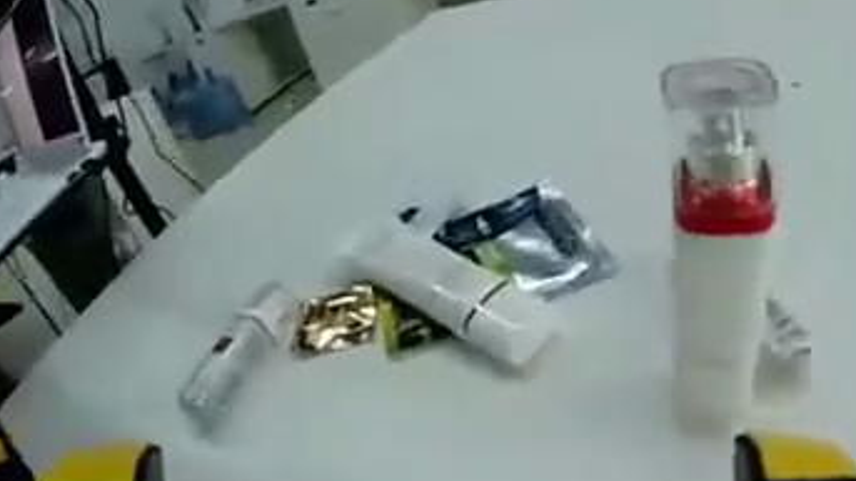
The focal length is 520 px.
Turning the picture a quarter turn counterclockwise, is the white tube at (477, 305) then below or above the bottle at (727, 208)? Below
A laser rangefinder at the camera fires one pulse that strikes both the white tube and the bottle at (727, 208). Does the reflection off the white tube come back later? Yes
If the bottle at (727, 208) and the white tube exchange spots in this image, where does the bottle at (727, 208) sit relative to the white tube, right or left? Left
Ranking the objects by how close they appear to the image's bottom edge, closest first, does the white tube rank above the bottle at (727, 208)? Yes
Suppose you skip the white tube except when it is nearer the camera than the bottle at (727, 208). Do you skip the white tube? Yes
